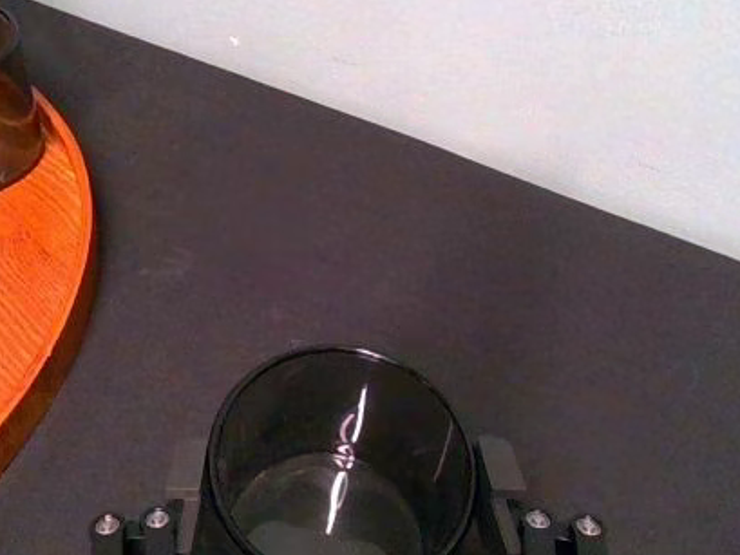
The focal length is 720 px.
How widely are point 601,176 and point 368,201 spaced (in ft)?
0.365

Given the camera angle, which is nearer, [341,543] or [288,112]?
[341,543]

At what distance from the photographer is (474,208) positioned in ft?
1.078

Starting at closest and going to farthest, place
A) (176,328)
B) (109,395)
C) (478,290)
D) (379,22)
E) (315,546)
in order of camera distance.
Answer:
1. (315,546)
2. (109,395)
3. (176,328)
4. (478,290)
5. (379,22)

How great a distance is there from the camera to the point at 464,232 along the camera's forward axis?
1.041 ft

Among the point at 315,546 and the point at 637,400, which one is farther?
the point at 637,400

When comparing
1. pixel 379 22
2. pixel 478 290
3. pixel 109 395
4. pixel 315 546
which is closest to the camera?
pixel 315 546

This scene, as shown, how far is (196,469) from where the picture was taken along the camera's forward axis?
168mm

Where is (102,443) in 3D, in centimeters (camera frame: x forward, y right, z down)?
(22.7, -8.7, 5.4)

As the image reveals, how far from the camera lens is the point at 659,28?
28.8cm

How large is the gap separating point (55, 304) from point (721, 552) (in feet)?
0.782

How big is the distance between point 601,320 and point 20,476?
0.219 meters

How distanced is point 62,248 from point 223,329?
7.5 cm

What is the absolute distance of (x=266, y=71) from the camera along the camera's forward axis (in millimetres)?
386

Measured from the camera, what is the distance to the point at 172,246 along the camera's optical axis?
29.0 cm

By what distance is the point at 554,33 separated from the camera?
1.006ft

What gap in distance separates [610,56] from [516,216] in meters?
0.078

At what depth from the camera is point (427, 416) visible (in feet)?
0.633

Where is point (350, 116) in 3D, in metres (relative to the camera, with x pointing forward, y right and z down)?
(0.367, -0.011, -0.084)

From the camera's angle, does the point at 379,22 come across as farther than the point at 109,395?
Yes

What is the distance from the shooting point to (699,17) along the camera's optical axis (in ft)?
0.918

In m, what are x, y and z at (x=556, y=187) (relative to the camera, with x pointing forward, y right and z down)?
(0.355, 0.091, -0.045)

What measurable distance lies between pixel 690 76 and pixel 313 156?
165 mm
